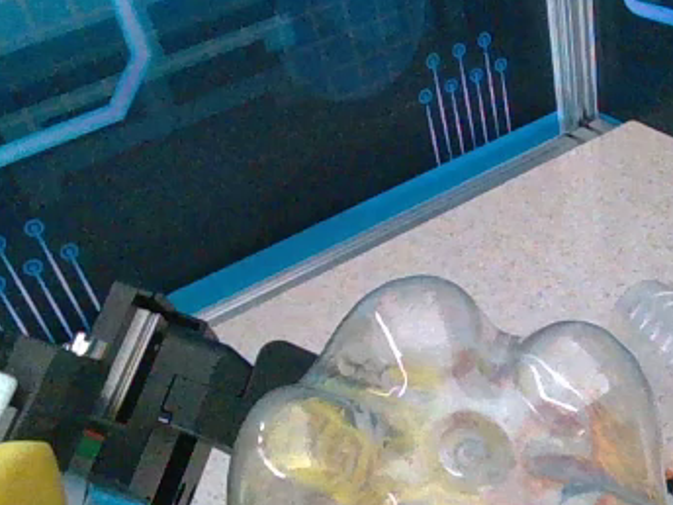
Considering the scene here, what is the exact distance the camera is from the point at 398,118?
2.928 feet

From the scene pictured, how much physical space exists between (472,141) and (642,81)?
218 millimetres

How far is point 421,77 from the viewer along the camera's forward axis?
880 millimetres

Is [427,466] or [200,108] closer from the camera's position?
[427,466]

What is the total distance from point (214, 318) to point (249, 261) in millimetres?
97

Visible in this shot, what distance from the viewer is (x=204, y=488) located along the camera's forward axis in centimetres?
62.8

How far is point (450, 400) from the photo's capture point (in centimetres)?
11.0

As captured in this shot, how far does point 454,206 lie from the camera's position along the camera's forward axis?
87.3 cm

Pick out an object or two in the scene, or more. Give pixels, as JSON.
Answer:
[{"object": "clear bottle", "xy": [458, 502]}]

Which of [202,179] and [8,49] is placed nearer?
[8,49]

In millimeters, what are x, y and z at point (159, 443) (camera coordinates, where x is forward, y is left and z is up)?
(171, 38, -41)

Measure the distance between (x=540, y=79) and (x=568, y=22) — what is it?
0.081 m

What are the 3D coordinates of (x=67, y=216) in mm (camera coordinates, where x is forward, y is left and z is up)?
(781, 265, 37)

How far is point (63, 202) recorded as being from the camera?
77.4cm

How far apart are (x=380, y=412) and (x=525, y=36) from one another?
884mm

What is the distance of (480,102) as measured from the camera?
93.2 cm

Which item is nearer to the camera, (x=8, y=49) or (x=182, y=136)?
(x=8, y=49)

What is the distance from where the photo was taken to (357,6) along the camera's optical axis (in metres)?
0.808
